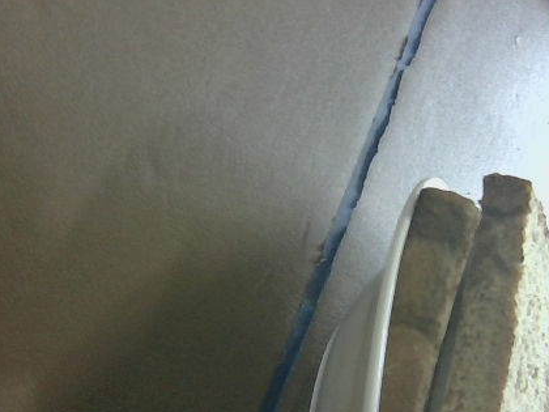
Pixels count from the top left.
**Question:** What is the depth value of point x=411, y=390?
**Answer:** Roughly 15.5 cm from the viewpoint.

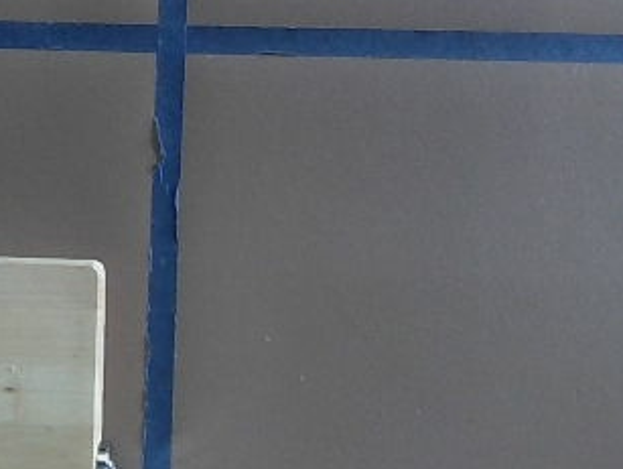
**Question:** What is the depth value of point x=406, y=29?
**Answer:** Roughly 33.5 cm from the viewpoint.

